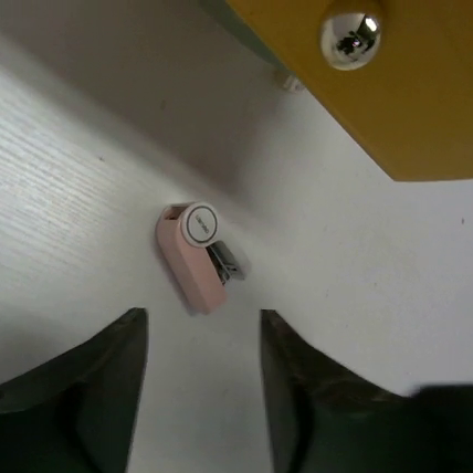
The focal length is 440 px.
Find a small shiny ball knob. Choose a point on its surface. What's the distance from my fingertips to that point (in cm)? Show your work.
Where the fingertips would meet: pixel (201, 318), depth ~ 14.9 cm
Small shiny ball knob: pixel (349, 33), depth ~ 13.7 cm
Forward = object depth - fingertip depth = 13.7 - 14.9 = -1.2 cm
Right of the fingertips ~ 4.8 cm
Down from the fingertips ~ -9.2 cm
Straight-line distance = sqrt(forward**2 + right**2 + down**2) = sqrt((-1.2)**2 + 4.8**2 + (-9.2)**2) = 10.4 cm
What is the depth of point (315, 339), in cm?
35.5
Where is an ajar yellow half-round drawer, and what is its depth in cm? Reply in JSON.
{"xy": [464, 94], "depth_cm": 16.1}
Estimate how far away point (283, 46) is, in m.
0.17
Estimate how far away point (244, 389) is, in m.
0.31
